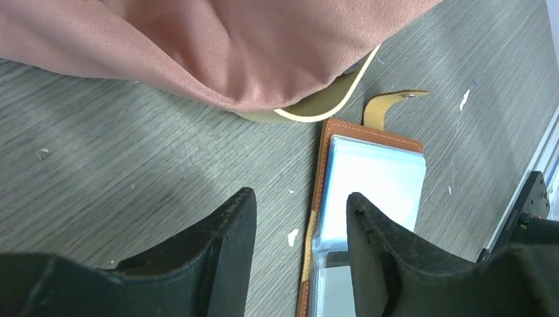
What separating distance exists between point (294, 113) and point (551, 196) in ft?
1.627

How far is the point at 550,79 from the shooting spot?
0.481 m

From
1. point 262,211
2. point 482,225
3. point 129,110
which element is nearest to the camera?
point 129,110

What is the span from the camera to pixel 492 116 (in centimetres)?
37.0

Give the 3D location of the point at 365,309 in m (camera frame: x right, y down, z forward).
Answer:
(0.023, 0.041, 0.096)

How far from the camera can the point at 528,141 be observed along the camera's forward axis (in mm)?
437

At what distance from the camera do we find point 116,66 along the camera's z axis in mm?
111

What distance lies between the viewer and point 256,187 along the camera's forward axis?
199mm

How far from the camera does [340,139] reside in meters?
0.217

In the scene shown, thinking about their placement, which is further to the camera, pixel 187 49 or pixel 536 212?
pixel 536 212

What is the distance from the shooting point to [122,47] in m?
0.106

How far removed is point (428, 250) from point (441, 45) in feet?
0.917

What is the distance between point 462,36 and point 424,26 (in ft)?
0.221

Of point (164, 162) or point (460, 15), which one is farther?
point (460, 15)

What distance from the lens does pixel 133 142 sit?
16.1 centimetres

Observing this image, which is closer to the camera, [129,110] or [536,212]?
[129,110]

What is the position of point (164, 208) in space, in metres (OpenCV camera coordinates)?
(-0.053, 0.023, 0.170)

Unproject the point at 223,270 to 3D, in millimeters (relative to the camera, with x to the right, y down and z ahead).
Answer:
(-13, 27, 89)

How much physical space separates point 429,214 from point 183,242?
26.4cm

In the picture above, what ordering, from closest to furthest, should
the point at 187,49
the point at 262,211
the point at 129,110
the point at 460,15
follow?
the point at 187,49, the point at 129,110, the point at 262,211, the point at 460,15

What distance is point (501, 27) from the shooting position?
1.249ft

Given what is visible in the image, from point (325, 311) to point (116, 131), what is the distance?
0.499 ft

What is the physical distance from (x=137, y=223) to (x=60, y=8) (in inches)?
3.66
